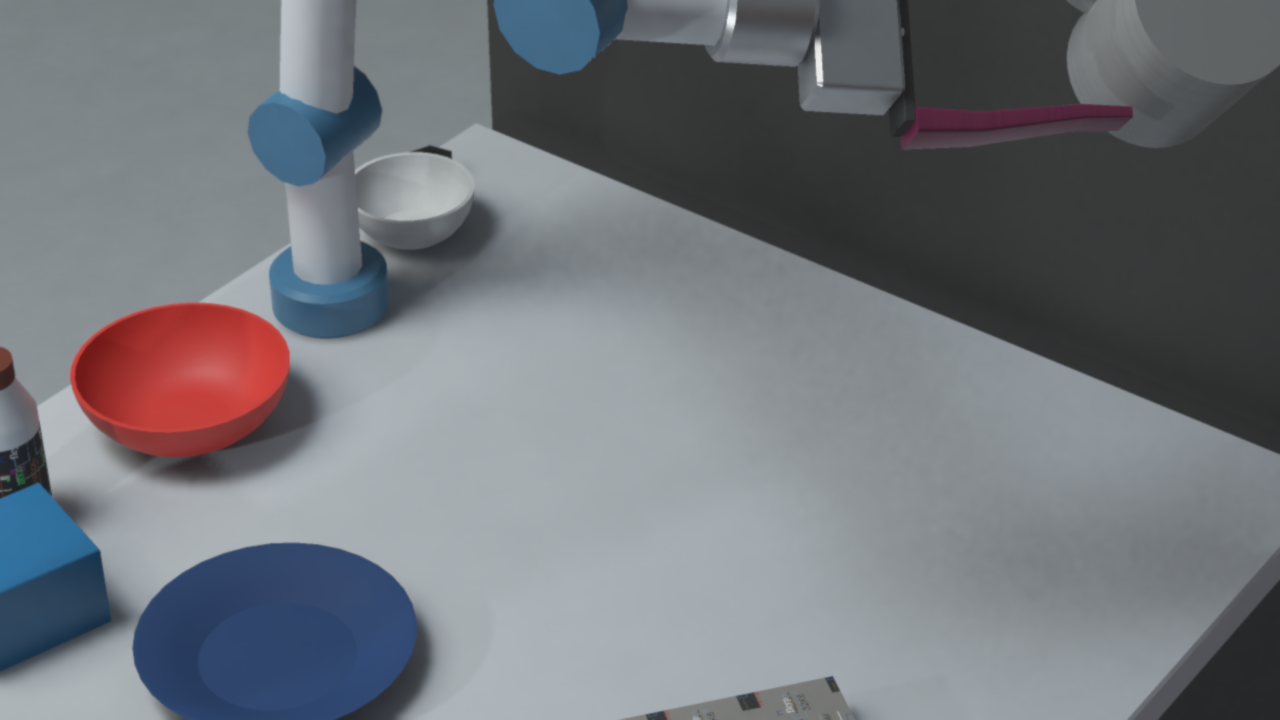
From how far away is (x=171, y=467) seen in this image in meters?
1.691

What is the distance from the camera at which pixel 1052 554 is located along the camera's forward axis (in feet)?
5.323

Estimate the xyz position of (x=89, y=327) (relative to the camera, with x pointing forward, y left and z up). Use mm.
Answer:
(3183, 647, 38)

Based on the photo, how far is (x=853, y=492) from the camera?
1.670m

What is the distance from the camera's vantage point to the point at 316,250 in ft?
5.824

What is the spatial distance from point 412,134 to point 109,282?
480 mm

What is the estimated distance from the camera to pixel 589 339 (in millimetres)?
1800

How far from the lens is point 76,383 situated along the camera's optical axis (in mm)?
1692

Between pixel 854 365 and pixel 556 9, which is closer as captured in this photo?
pixel 556 9

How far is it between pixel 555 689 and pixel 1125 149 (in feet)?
1.655

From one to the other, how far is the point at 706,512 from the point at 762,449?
0.072 metres

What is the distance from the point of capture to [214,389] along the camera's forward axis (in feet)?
5.738

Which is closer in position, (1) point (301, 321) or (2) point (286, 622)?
(2) point (286, 622)

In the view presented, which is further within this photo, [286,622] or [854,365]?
[854,365]

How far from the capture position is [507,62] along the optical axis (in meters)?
2.016

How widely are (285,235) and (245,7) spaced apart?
588 mm

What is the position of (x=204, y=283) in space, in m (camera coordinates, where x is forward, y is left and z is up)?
(3.255, 0.524, 0.092)

